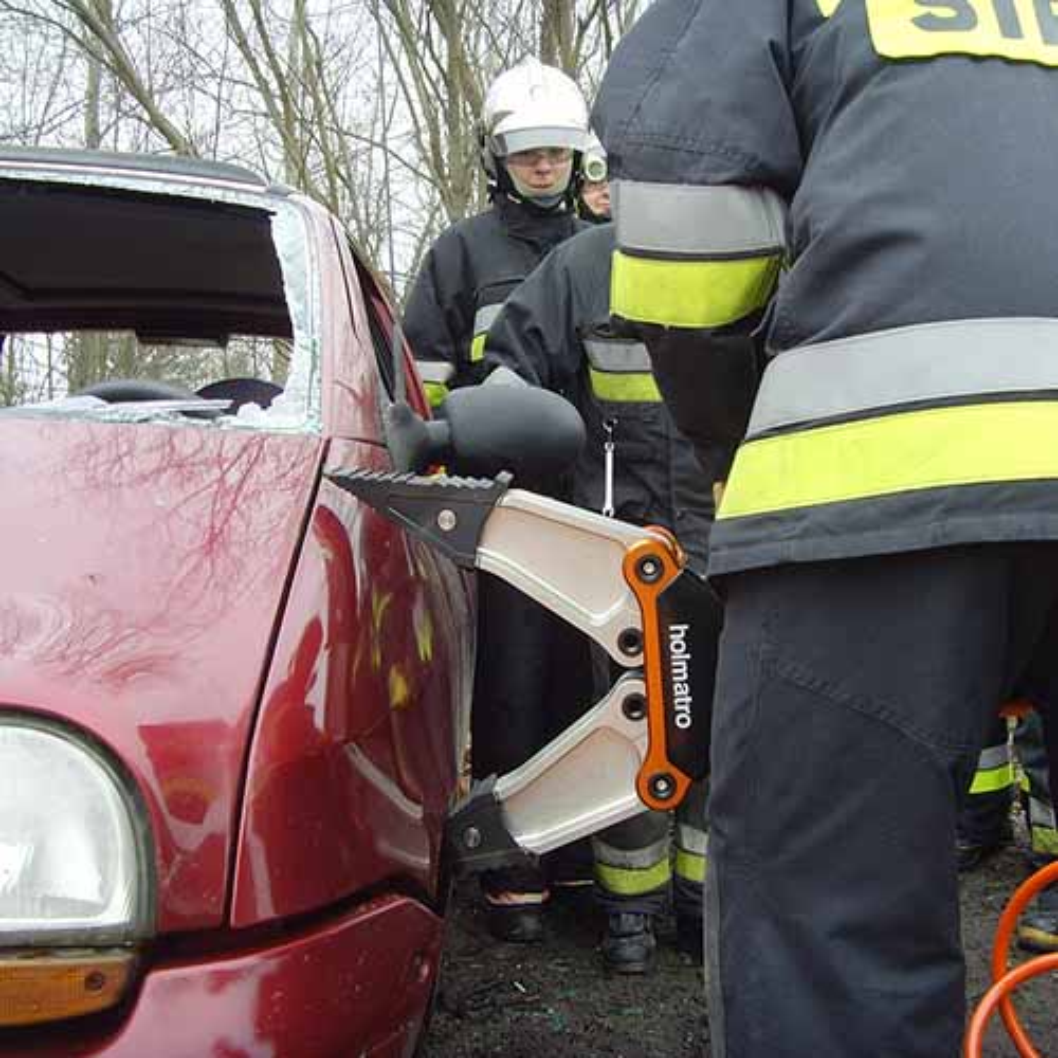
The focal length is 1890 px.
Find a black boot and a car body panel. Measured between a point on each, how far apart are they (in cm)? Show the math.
Black boot: pixel (515, 904), depth ≈ 355.3 cm
Car body panel: pixel (354, 718), depth ≈ 227.6 cm
Offset in the image plane ≈ 51.1 cm
Depth offset = 355.3 - 227.6 = 127.7 cm
Distance = √(offset in the image plane² + depth offset²) = √(51.1² + 127.7²) = 137.5 cm
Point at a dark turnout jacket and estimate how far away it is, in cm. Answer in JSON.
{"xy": [604, 390], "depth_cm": 361.2}
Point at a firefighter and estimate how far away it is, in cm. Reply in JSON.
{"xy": [449, 358], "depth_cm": 423.3}
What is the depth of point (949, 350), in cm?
223.3
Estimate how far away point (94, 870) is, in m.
2.115
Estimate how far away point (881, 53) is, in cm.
228.9
